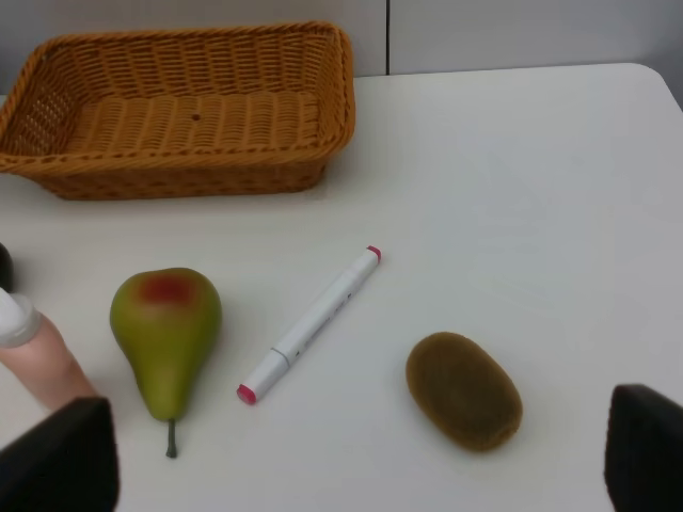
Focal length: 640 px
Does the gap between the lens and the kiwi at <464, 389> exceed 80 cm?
No.
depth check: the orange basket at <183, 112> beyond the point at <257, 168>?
Yes.
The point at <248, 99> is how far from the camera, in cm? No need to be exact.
64 cm.
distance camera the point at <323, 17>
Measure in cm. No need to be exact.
63 cm.
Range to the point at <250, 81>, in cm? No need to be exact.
64 cm.
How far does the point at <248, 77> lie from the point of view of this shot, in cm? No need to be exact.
64 cm.
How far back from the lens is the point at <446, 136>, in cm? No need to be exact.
59 cm.
